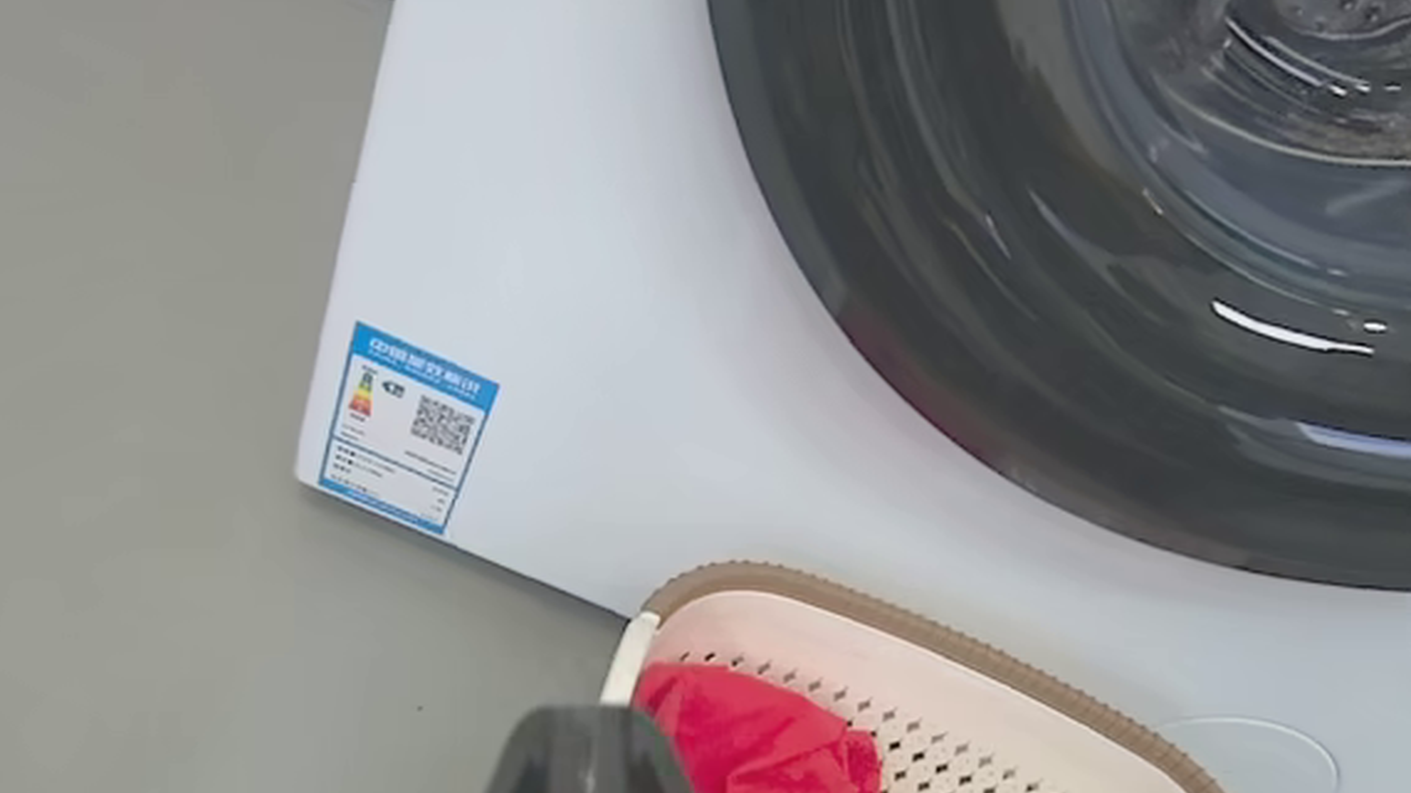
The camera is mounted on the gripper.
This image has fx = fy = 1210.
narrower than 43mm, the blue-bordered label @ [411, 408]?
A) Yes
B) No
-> B
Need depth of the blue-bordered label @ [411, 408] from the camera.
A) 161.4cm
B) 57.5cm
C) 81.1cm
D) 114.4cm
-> B
